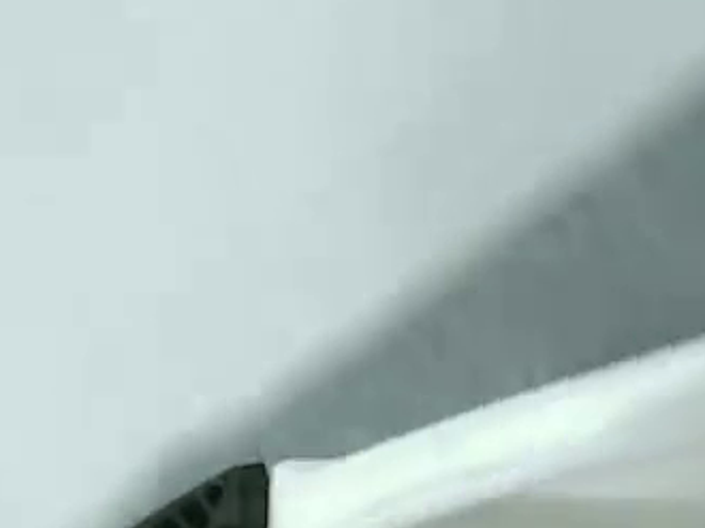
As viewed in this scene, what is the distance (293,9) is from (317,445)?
0.579 ft

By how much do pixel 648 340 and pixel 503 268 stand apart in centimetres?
7.4

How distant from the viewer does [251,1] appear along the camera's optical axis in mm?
314

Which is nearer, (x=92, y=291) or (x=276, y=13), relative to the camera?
(x=276, y=13)

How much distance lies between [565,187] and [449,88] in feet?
0.24

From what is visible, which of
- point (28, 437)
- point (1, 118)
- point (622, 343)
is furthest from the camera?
point (28, 437)

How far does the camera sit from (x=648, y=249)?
0.37m

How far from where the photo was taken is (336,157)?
0.36m

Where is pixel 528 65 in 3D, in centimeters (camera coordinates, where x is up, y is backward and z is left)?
(7.3, -36.2, -6.5)

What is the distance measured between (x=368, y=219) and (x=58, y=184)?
4.64 inches

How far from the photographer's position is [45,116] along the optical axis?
12.38 inches

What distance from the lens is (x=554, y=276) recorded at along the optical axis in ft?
1.27

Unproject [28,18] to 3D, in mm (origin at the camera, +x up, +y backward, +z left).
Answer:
(74, -295, 98)

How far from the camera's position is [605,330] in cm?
36.1

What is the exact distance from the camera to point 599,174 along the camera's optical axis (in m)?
0.40

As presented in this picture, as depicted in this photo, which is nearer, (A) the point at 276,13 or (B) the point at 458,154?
(A) the point at 276,13

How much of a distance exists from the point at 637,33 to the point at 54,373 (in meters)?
0.26

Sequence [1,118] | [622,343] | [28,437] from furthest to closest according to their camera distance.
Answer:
[28,437] → [622,343] → [1,118]

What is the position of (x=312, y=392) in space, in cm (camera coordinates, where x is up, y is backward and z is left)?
(-5.5, -41.3, 1.7)

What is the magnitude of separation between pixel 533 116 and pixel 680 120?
6.5 cm

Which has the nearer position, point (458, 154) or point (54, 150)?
point (54, 150)

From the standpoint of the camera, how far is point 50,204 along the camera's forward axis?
33.4 cm

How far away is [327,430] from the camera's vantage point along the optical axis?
401 mm
